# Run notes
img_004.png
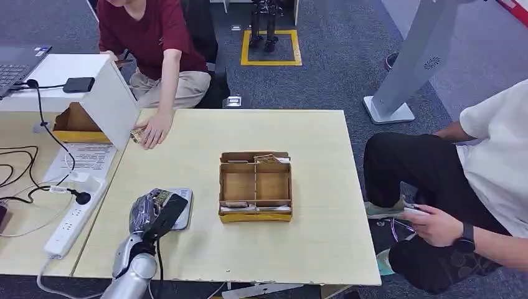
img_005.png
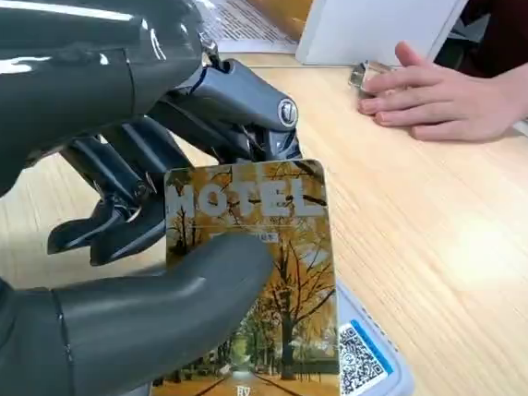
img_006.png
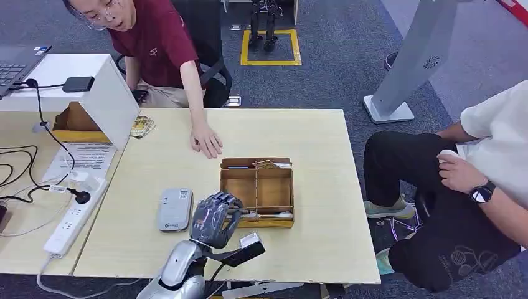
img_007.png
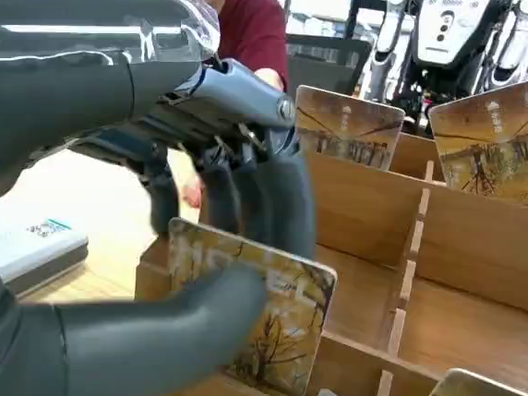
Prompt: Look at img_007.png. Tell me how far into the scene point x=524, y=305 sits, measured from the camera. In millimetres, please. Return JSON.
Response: {"answer_mm": 212}

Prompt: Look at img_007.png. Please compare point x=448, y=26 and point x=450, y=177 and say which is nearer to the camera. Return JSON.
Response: {"answer": "point x=450, y=177"}

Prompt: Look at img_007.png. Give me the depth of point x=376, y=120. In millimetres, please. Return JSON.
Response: {"answer_mm": 203}

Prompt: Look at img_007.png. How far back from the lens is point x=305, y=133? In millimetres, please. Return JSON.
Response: {"answer_mm": 224}

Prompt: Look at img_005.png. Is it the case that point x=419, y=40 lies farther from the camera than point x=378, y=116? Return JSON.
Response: {"answer": true}

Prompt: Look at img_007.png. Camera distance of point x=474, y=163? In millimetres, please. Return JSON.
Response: {"answer_mm": 196}

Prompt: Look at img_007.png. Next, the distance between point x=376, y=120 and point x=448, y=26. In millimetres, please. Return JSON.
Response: {"answer_mm": 1755}

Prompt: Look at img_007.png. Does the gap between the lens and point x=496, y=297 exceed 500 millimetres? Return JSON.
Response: {"answer": false}

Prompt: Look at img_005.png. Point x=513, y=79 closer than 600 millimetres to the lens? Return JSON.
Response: {"answer": true}

